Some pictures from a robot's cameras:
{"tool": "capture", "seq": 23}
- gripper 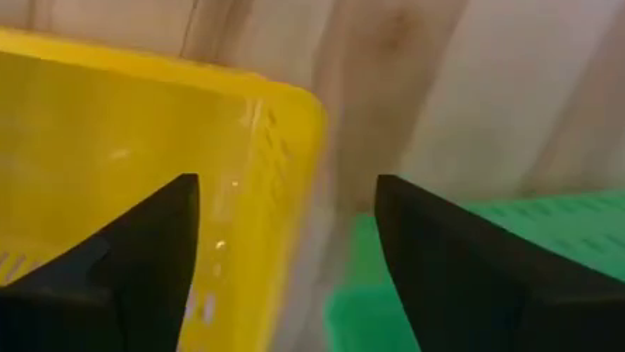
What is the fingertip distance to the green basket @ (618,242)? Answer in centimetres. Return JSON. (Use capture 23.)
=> {"value_cm": 12}
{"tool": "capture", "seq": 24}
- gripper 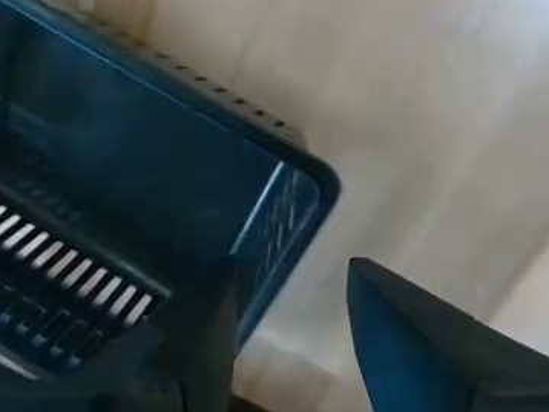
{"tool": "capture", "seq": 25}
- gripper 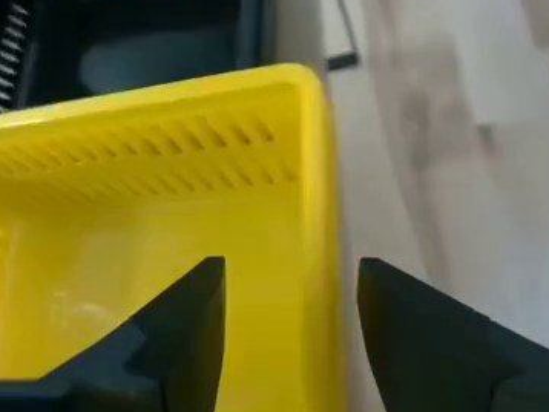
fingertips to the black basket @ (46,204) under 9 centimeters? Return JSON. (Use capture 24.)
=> {"value": false}
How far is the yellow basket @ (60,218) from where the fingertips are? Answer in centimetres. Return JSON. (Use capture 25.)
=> {"value_cm": 14}
